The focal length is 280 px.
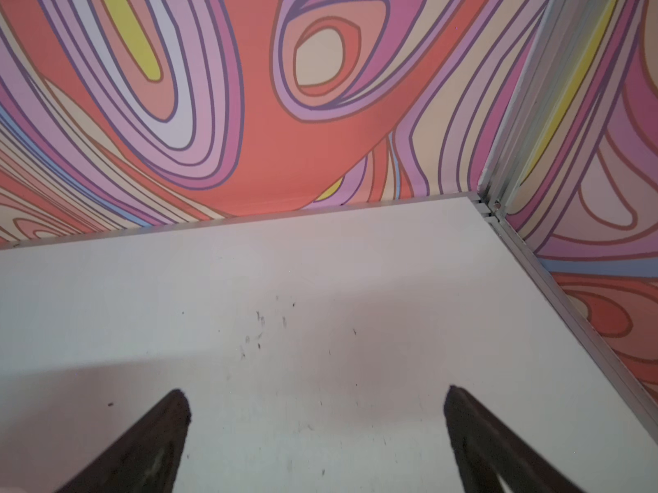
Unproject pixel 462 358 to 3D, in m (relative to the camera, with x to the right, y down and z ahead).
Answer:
(0.123, 0.097, 0.264)

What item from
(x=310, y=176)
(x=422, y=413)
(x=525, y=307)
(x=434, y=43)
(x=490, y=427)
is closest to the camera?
(x=490, y=427)

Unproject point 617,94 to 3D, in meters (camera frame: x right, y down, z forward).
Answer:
(0.277, -0.137, 0.284)

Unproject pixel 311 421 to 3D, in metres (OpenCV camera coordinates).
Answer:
(-0.015, 0.137, 0.230)

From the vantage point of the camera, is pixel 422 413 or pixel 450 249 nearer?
pixel 422 413

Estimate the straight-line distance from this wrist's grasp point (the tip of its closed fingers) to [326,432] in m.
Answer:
0.16

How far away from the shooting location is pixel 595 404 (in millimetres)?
237

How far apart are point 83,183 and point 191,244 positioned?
17.9 centimetres

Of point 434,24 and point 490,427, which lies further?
point 434,24

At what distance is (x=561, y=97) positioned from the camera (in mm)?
340

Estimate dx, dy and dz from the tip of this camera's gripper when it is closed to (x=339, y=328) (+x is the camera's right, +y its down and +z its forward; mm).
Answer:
(17, 29, 193)

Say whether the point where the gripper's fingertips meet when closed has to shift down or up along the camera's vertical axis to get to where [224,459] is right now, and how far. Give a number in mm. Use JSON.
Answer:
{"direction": "down", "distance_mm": 107}

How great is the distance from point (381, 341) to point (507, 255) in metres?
0.19

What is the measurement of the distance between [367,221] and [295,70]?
19.9cm

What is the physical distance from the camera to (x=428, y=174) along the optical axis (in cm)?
43.5

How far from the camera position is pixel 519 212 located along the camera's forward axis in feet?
1.41

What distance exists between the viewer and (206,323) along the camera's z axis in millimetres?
293

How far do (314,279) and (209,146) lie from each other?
222 mm

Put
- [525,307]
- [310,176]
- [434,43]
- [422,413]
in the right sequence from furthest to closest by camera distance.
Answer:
[310,176], [434,43], [525,307], [422,413]

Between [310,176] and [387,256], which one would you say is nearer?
[387,256]

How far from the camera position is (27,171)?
0.35 meters

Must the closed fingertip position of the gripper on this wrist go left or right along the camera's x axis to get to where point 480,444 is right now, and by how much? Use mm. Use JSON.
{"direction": "right", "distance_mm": 48}

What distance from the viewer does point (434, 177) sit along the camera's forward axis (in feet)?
1.44

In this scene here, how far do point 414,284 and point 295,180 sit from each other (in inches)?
8.69

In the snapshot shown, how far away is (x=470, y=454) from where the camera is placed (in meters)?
0.08

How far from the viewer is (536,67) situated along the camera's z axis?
13.36 inches

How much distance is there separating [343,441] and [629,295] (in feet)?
1.02
